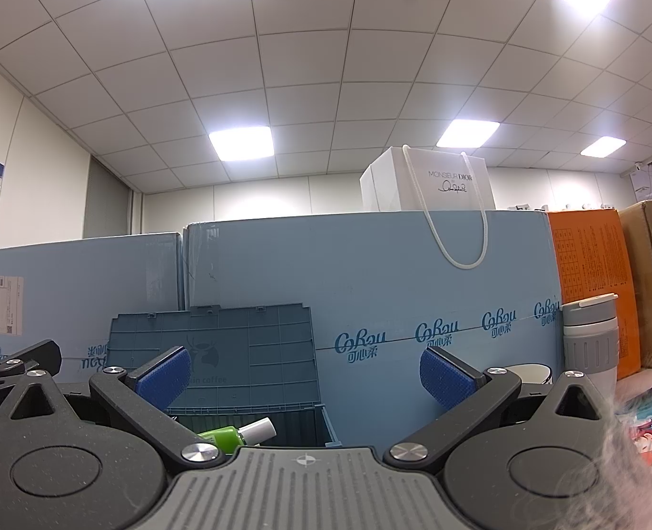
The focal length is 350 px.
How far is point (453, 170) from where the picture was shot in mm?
439

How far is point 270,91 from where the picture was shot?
254.1 cm

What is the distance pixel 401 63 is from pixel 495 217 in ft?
7.91

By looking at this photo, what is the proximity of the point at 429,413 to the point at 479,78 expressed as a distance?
9.703 feet

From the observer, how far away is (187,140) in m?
3.08

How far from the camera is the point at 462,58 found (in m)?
2.23

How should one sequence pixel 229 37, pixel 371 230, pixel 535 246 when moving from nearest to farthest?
pixel 371 230 < pixel 535 246 < pixel 229 37

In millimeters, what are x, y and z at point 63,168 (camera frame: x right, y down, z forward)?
(-2300, -862, 2428)

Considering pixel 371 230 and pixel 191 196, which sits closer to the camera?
pixel 371 230

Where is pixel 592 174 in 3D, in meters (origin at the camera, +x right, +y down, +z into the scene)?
(4.293, -1.423, 4.367)

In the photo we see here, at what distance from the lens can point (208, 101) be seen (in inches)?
99.52

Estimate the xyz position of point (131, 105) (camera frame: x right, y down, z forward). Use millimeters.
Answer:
(-1545, -1294, 2336)

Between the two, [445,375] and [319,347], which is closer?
[445,375]

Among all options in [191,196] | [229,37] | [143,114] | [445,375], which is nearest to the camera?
[445,375]

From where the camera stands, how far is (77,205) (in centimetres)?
269.3

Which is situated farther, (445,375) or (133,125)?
(133,125)

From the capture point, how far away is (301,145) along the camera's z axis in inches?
137.97

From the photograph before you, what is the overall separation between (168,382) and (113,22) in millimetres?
2336

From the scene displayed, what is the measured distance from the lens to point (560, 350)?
39.0cm

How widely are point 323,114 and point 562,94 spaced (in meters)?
2.37

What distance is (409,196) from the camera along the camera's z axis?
0.41 m

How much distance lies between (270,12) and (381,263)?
204.5cm
